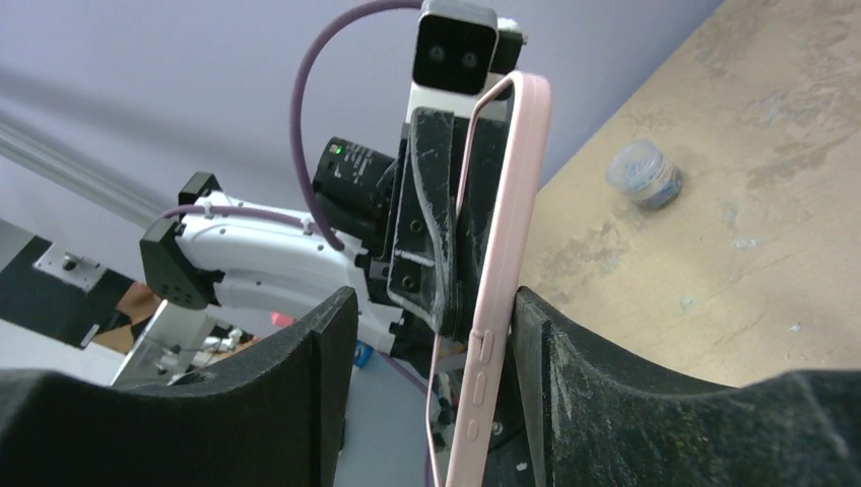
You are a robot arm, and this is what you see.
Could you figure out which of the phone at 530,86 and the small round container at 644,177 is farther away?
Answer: the small round container
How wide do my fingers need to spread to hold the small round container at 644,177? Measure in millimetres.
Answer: approximately 71 millimetres
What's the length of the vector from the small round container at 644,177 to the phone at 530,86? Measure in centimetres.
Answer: approximately 35.8 centimetres
